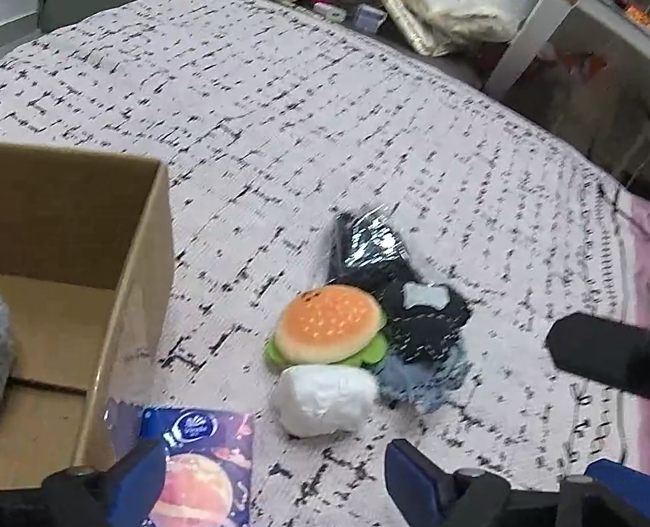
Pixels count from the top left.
Query: Roughly how much farther back than the surface at x=592, y=360 is the cardboard box at pixel x=143, y=259 (inches)? Write "null" for anything that's not in the picture.
Result: about 2.8 in
